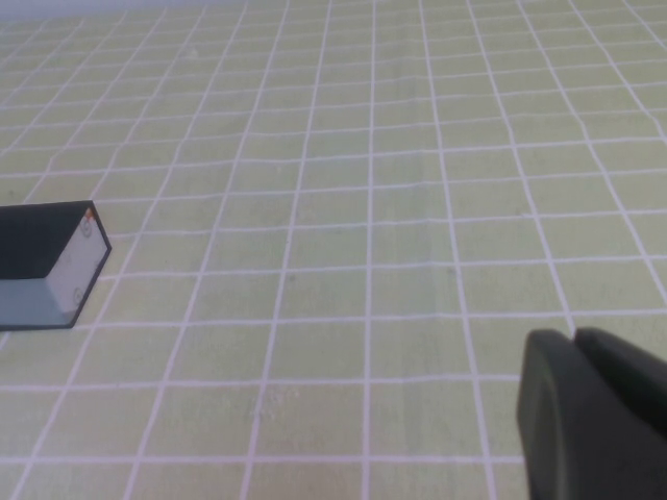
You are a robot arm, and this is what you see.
How much more remote from the camera is pixel (x=306, y=450) than pixel (x=623, y=447) in cm? 20.9 cm.
camera distance: pixel (x=329, y=47) less than pixel (x=195, y=298)? No.
pixel (x=487, y=30) further from lens than pixel (x=620, y=318) Yes.
Between pixel (x=329, y=47) and pixel (x=623, y=447), what's the distance in cm? 62.5 cm.
